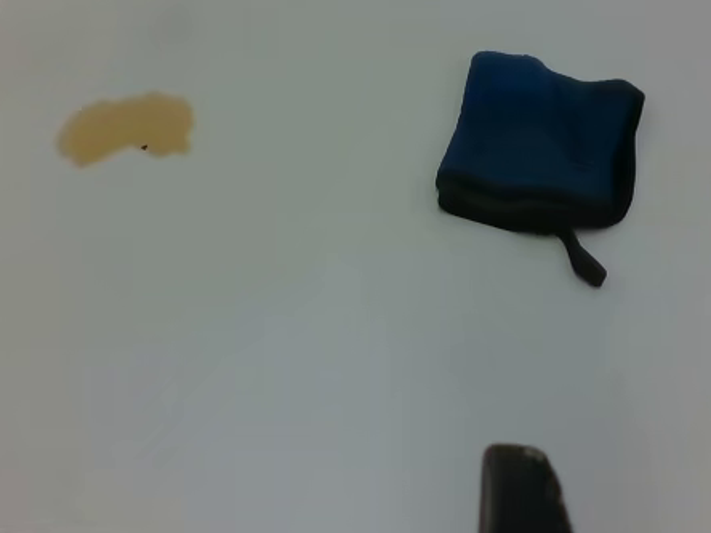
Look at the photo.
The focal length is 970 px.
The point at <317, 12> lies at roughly 64.2 cm from the camera.
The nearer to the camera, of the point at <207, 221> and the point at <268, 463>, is the point at <268, 463>.
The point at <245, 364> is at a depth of 50.8 cm.
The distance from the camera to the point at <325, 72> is 61.3 cm.
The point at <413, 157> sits 57.4 cm from the camera.
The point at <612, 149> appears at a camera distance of 54.9 cm.
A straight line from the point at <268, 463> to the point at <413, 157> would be 20.2 cm long.
